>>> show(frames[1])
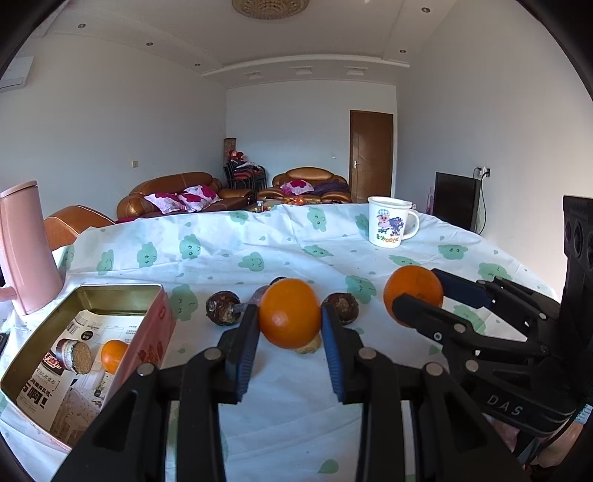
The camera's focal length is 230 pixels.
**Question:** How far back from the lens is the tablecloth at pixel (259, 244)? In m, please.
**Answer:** 0.45 m

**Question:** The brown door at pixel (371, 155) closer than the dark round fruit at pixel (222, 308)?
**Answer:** nope

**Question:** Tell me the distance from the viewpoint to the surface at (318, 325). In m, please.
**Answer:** 0.11 m

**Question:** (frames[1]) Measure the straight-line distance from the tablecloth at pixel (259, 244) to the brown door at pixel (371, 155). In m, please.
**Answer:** 4.34 m

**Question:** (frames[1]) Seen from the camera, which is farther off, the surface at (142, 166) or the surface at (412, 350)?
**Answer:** the surface at (142, 166)

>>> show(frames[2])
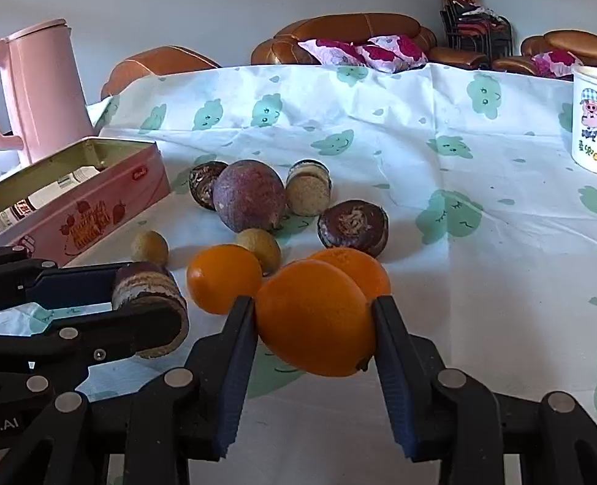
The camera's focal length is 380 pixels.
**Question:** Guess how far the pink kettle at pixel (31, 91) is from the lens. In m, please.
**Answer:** 0.42 m

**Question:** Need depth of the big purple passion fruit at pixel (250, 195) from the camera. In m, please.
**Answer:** 0.23 m

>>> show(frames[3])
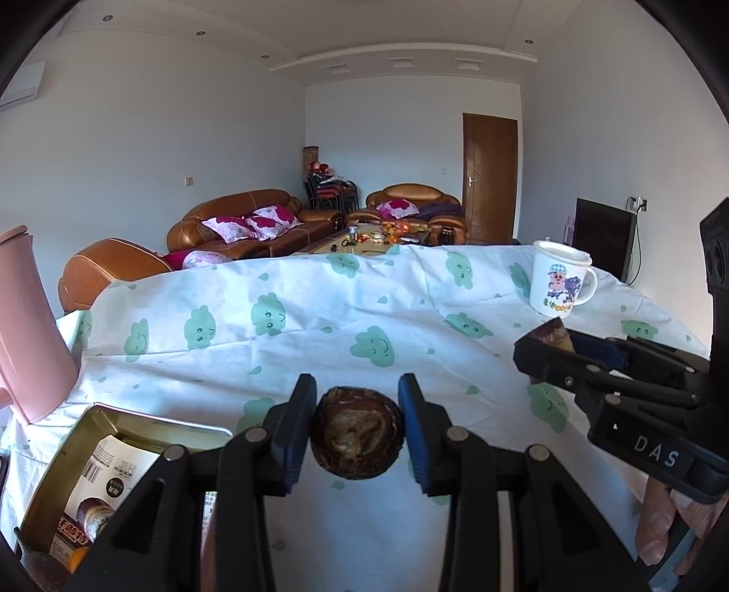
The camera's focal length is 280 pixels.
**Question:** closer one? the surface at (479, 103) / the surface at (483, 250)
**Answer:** the surface at (483, 250)

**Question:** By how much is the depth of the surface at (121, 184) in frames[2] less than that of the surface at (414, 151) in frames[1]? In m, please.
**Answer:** 2.68 m

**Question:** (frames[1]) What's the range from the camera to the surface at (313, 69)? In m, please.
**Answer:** 3.13 m

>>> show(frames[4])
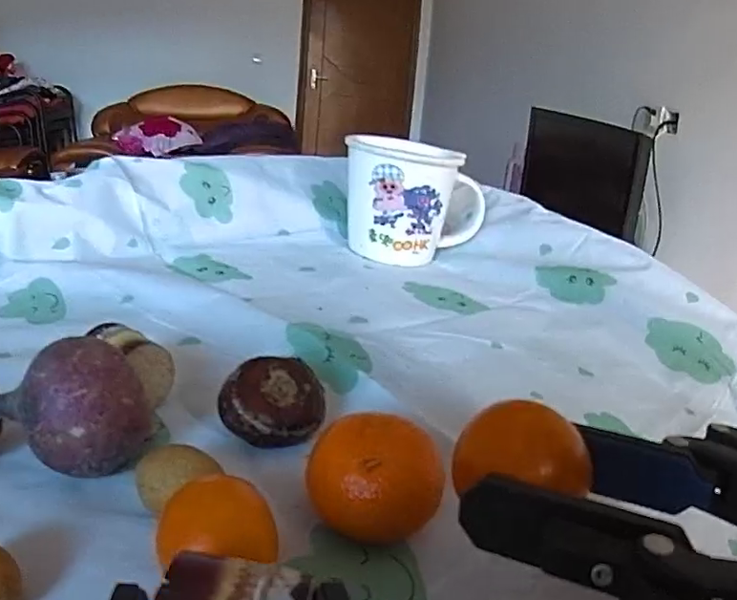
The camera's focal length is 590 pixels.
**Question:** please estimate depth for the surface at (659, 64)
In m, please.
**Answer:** 1.80 m

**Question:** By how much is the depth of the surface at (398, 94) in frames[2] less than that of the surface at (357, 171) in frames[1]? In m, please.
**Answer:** 3.72 m

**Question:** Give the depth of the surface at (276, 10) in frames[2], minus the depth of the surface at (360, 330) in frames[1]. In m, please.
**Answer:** 2.40 m

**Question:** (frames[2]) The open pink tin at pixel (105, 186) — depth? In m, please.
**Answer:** 0.27 m

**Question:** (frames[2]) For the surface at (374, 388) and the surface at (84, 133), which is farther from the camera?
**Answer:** the surface at (84, 133)

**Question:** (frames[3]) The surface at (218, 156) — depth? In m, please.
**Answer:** 2.52 m

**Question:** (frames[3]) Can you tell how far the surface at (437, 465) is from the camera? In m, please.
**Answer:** 0.07 m

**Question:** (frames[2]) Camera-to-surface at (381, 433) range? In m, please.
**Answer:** 0.13 m

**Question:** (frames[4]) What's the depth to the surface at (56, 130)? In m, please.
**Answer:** 3.67 m

